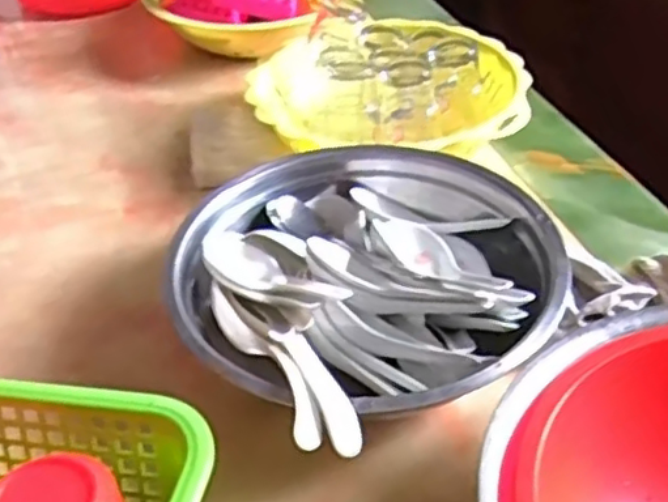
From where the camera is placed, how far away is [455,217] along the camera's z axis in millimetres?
606

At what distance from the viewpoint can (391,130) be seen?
705mm

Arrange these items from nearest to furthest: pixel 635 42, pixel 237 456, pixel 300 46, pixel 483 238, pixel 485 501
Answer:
pixel 485 501
pixel 237 456
pixel 483 238
pixel 300 46
pixel 635 42

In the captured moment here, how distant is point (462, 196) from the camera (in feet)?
1.978

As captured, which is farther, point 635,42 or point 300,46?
point 635,42

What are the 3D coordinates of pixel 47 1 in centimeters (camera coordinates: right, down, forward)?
(-37.6, -32.7, 106.8)

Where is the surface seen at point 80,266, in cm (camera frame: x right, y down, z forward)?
(-20.3, 1.2, 64.5)

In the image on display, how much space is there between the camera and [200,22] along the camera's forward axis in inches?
34.34

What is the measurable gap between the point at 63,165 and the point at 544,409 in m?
0.533

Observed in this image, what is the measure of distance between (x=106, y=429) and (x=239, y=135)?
401mm

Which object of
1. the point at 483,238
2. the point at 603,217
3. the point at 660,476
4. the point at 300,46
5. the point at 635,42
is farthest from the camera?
the point at 635,42

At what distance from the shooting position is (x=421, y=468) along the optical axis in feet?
1.550

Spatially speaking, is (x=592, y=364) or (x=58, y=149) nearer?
(x=592, y=364)

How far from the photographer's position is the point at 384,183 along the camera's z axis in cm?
63.3

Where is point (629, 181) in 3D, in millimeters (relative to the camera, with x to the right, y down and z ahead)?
(253, -60, 684)

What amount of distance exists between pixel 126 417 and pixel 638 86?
0.958 meters

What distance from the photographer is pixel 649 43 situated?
3.710 feet

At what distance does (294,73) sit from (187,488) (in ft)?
1.565

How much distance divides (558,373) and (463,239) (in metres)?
0.169

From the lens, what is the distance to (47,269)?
644 millimetres

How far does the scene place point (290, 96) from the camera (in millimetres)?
768

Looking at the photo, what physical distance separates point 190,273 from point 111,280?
0.403 ft

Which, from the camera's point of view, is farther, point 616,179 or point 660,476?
point 616,179
